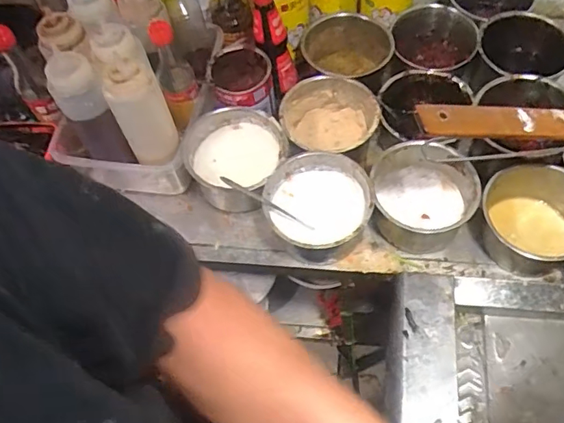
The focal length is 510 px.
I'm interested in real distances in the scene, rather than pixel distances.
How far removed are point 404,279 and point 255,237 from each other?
24.1 centimetres

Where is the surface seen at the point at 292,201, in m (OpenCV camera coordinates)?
(0.016, -0.016, 0.789)

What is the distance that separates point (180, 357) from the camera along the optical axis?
383 millimetres

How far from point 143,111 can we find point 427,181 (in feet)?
1.465

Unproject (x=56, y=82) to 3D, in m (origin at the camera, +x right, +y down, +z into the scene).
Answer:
(-0.295, -0.169, 0.692)

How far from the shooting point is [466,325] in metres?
0.738

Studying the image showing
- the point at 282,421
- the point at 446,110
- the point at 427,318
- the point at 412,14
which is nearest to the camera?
the point at 282,421

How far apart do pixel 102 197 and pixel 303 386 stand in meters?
0.191

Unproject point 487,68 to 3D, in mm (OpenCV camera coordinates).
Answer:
(354, -246, 861)

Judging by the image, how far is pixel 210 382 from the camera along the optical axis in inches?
14.88

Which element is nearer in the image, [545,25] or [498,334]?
[498,334]

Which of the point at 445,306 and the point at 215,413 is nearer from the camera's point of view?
the point at 215,413

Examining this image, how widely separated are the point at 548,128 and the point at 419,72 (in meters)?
0.316

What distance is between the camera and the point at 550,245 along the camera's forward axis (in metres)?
0.767

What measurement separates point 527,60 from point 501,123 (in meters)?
0.408

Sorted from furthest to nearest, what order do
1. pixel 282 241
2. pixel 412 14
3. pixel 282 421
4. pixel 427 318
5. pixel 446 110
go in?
pixel 412 14, pixel 282 241, pixel 427 318, pixel 446 110, pixel 282 421

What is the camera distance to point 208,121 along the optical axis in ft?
2.683

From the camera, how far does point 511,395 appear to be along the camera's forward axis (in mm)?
674

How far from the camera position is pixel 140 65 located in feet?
2.236

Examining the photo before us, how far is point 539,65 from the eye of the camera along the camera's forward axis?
0.870 m

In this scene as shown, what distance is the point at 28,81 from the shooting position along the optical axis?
0.812 m

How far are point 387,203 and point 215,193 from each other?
0.887 ft

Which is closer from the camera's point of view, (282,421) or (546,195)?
(282,421)
